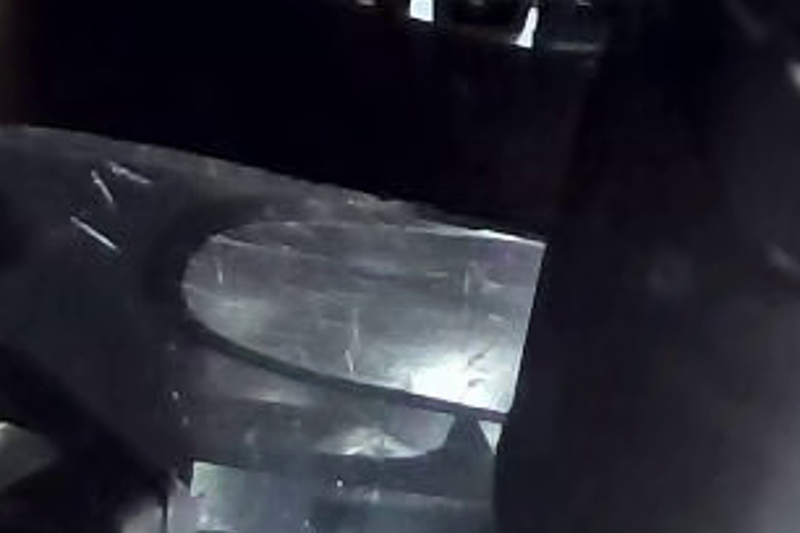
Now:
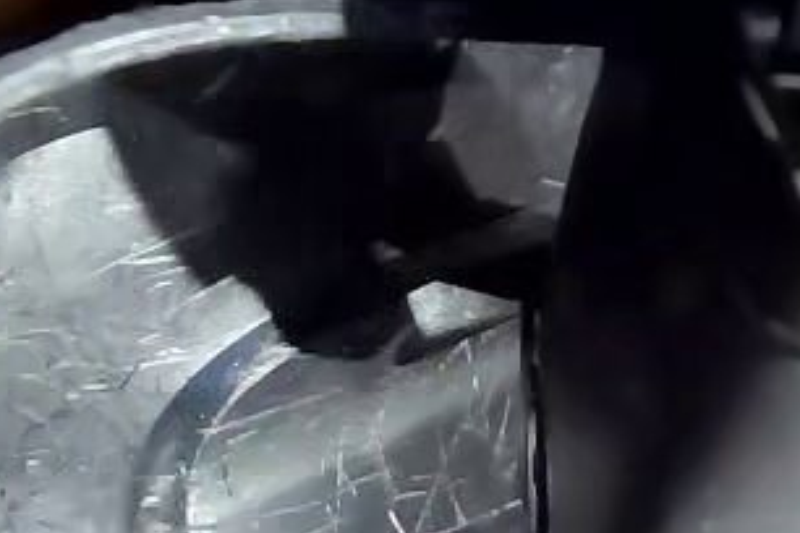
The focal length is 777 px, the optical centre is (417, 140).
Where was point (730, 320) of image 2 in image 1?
on the gripper
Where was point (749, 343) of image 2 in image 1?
on the gripper
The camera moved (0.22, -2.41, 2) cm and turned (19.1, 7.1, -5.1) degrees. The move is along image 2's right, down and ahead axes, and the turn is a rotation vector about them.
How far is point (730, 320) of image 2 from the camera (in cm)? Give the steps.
Match in image 1: it moves with the camera, so can't triangulate
Depth ≈ 5.8 cm
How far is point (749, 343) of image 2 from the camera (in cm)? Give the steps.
Match in image 1: it moves with the camera, so can't triangulate
Depth ≈ 5.7 cm
